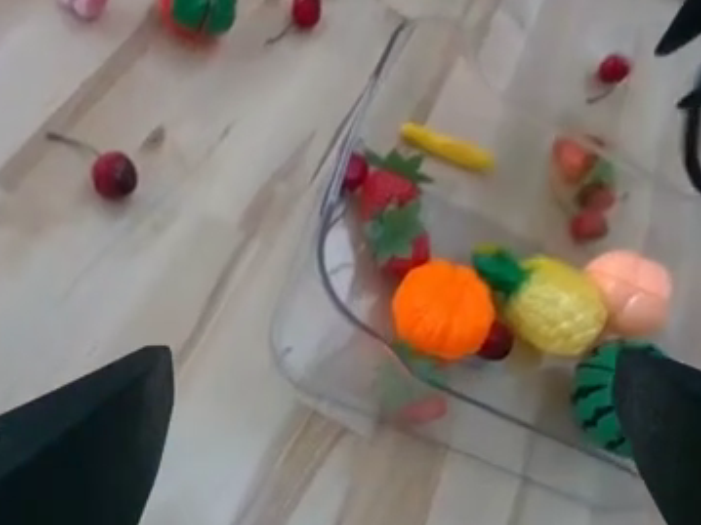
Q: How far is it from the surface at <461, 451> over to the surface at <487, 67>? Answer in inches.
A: about 11.0 in
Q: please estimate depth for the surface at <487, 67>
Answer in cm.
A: about 46.6 cm
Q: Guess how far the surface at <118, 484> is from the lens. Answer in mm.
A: about 85 mm
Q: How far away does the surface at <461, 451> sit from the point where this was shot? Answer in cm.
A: about 33.4 cm
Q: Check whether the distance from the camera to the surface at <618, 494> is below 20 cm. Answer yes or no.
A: no
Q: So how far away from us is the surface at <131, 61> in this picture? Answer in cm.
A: about 35.2 cm
